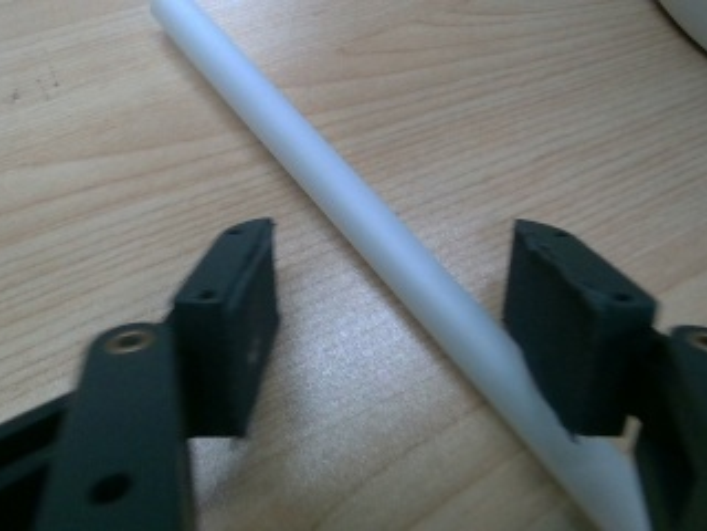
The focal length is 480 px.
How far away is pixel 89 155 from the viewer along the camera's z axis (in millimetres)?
126

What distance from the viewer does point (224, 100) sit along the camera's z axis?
0.134 meters

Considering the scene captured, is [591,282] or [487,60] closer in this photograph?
[591,282]

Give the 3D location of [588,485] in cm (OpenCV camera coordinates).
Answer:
(3.9, 3.6, 7.8)

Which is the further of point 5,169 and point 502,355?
point 5,169

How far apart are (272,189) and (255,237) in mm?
37

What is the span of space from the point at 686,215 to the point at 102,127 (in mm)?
155

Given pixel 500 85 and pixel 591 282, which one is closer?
pixel 591 282

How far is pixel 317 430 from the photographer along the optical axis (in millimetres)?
98

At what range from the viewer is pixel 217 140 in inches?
5.07

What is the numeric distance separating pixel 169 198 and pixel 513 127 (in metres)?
0.093

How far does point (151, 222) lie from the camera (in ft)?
0.389

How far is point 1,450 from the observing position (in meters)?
0.064

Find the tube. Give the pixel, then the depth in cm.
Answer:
[323,180], 11.3 cm

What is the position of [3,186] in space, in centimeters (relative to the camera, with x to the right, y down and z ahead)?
(-8.9, -2.0, 12.3)

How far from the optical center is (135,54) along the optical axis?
14.2 cm

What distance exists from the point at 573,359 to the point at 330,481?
5.2 centimetres

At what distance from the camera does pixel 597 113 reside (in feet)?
0.437
